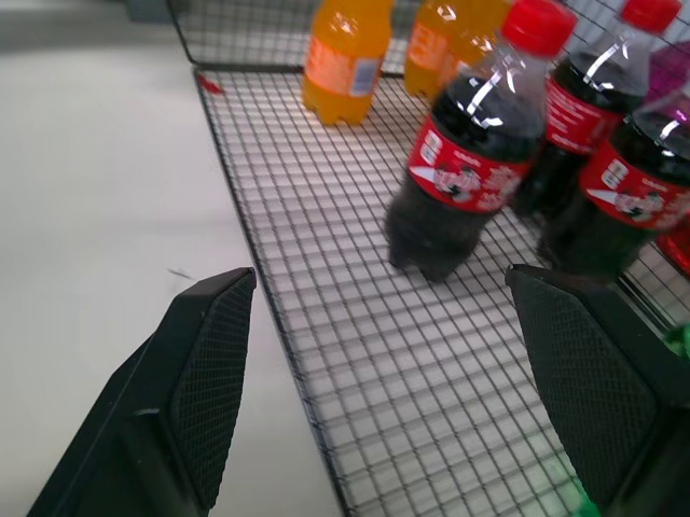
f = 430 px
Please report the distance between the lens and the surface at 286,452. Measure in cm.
Depth: 18.4 cm.
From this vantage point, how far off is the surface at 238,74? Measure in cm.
38.9 cm.
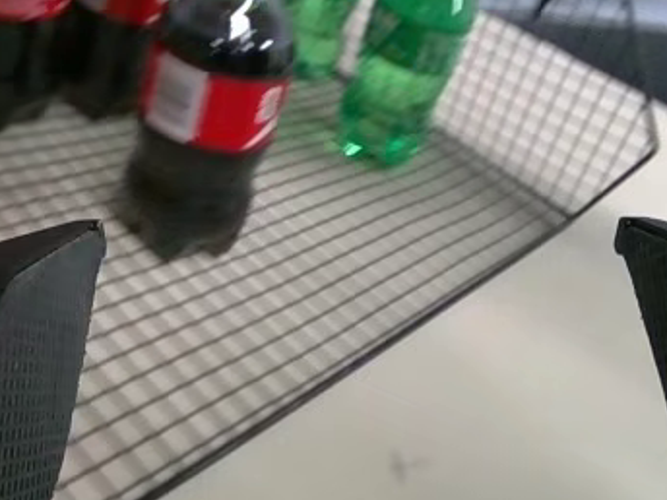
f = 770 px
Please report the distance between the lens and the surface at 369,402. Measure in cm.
Depth: 31.2 cm.
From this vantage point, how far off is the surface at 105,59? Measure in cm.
37.7 cm.
